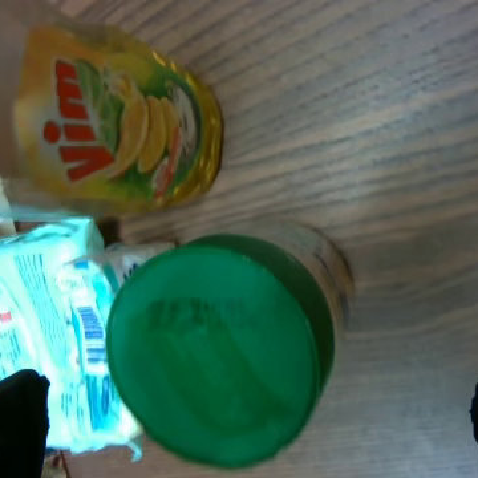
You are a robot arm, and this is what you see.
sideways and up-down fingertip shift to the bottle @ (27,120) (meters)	0.06 left and 0.05 up
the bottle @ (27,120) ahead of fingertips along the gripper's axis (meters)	0.03
